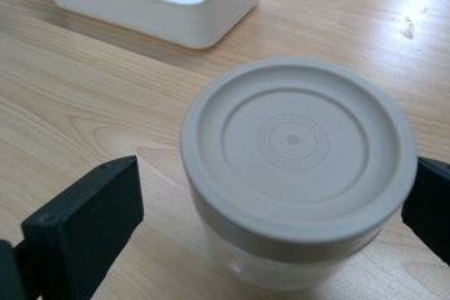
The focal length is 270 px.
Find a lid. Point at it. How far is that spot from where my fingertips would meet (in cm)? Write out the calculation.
Where the fingertips would meet: pixel (268, 165), depth ≈ 11.2 cm
Lid: pixel (299, 151), depth ≈ 10.0 cm
Forward = object depth − fingertip depth = 10.0 − 11.2 = -1.2 cm
Right of the fingertips ≈ 1.0 cm
Down from the fingertips ≈ -0.6 cm
Total distance = √(forward² + right² + down²) = √((-1.2)² + 1.0² + (-0.6)²) = 1.7 cm
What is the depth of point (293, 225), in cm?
8.0
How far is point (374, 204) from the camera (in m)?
0.082
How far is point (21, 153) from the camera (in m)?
0.198
